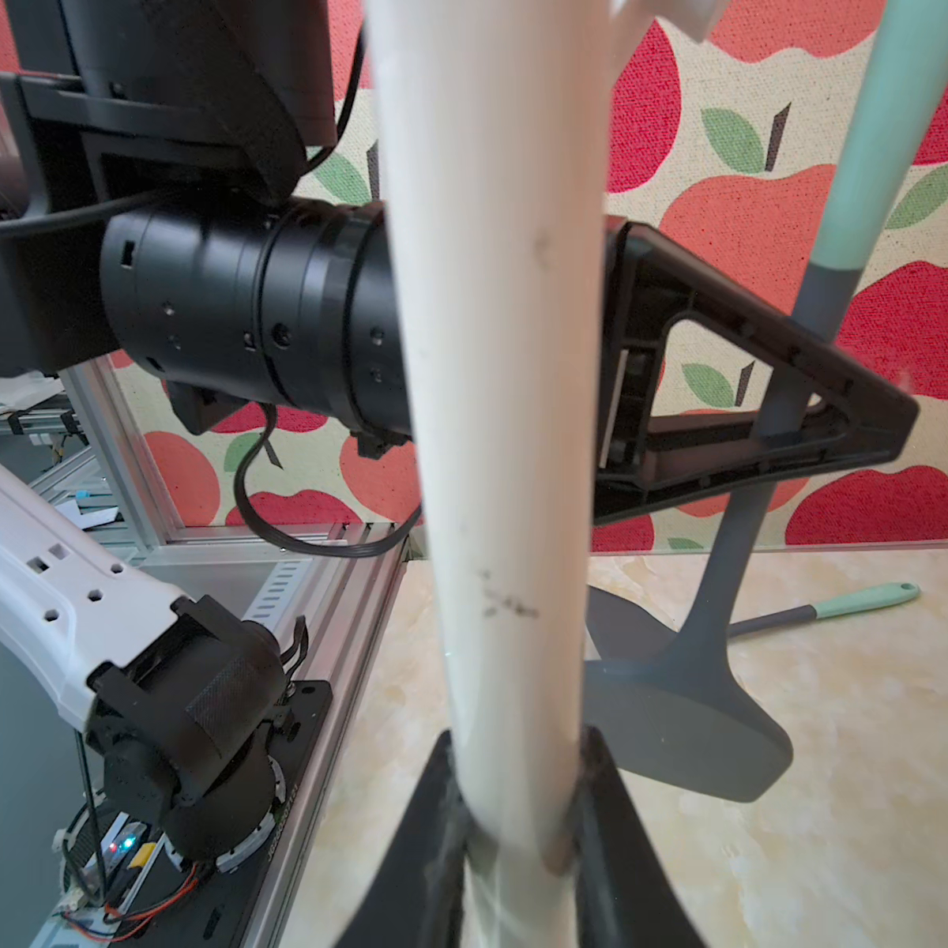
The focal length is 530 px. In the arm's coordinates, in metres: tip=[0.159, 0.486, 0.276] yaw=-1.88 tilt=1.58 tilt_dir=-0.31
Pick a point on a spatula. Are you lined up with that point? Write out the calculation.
Spatula: at (827, 295)
Going straight down, the gripper lands: below the image
Error right in the image: about 0.064 m
Error up in the image: about 0.046 m
Image right, in the arm's axes = (cos(yaw), sin(yaw)) = (cos(-1.88), sin(-1.88)) = (-0.304, -0.953)
Image up, in the arm's axes = (-sin(yaw), cos(yaw)) = (0.953, -0.304)
Move = error right * image right + error up * image up = 0.064 * (-0.304, -0.953) + 0.046 * (0.953, -0.304) = (0.024, -0.075) m
New position = tip + move = (0.159, 0.486) + (0.024, -0.075) = (0.183, 0.411) m
Length of the move = sqrt(0.024^2 + (-0.075)^2) = 0.079 m
Lined up (within 0.02 m)? 0.079 >= 0.02, so no
